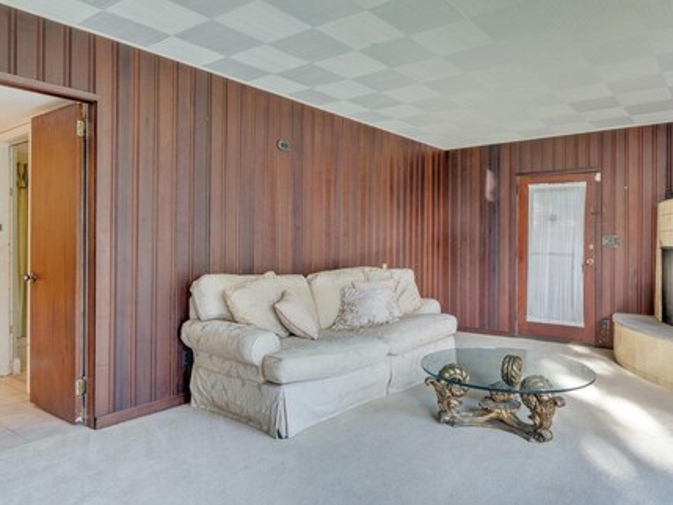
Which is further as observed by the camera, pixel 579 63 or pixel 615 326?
pixel 615 326

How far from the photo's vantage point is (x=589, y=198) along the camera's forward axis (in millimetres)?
5058

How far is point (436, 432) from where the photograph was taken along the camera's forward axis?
2.89 m

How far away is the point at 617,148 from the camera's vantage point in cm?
484

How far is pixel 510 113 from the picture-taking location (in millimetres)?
4429

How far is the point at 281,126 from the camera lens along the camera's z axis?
4.30 meters

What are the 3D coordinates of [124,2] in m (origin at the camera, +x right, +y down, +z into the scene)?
(-1.10, -1.33, 2.71)

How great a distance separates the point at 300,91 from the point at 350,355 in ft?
7.47

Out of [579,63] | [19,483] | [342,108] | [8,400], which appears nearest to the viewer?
[19,483]

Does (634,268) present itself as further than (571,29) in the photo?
Yes

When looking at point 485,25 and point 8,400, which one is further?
point 8,400

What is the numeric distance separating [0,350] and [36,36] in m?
2.85

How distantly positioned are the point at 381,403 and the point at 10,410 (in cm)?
254

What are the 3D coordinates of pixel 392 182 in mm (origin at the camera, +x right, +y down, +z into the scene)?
(682, -815, 5572)

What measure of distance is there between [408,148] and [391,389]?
3177 mm

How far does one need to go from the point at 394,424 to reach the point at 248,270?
5.76ft

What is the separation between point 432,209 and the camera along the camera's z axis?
6.20m

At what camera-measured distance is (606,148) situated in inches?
193

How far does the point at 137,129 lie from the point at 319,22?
1433mm

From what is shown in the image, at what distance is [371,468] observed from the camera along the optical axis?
2.47 m

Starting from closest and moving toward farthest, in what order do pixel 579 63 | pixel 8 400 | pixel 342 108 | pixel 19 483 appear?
1. pixel 19 483
2. pixel 579 63
3. pixel 8 400
4. pixel 342 108

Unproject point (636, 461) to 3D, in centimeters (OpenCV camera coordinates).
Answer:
(158, 110, 236)

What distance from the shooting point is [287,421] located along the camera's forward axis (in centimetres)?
288
